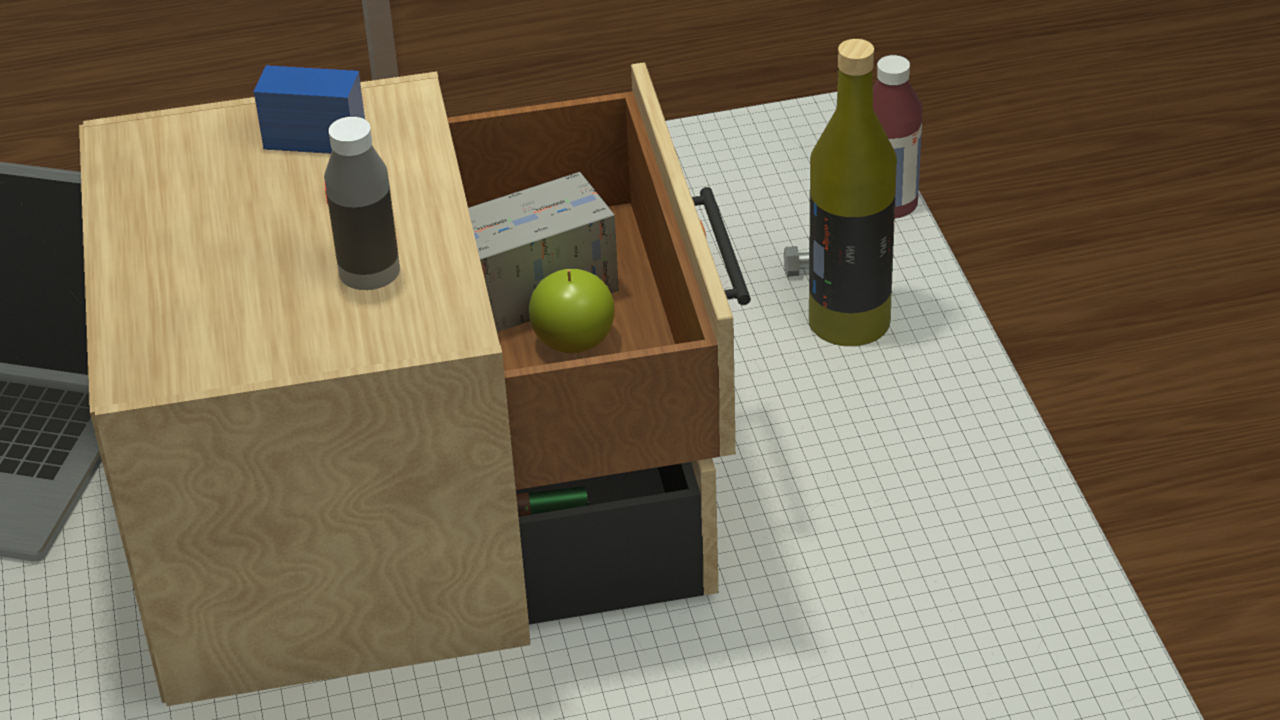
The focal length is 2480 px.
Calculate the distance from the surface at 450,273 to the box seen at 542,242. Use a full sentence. Measured in 3D, the distance from the surface at 450,273 to the box seen at 542,242 is 0.16 m.
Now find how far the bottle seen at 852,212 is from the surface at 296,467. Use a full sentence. The distance from the surface at 296,467 to the bottle seen at 852,212 is 0.59 m.
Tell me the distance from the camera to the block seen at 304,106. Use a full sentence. Looking through the camera, the block seen at 304,106 is about 1.97 m away.
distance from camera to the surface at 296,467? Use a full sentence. Judging by eye, the surface at 296,467 is 1.83 m from the camera.
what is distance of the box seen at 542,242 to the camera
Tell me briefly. The depth of the box seen at 542,242 is 2.01 m.
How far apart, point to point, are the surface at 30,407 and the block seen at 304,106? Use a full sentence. A string stretched from the surface at 30,407 to the block seen at 304,106 would measure 0.46 m.
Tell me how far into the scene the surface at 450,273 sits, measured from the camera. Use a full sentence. The surface at 450,273 appears at a camera distance of 1.87 m.
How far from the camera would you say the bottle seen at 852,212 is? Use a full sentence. The estimated depth of the bottle seen at 852,212 from the camera is 2.17 m.
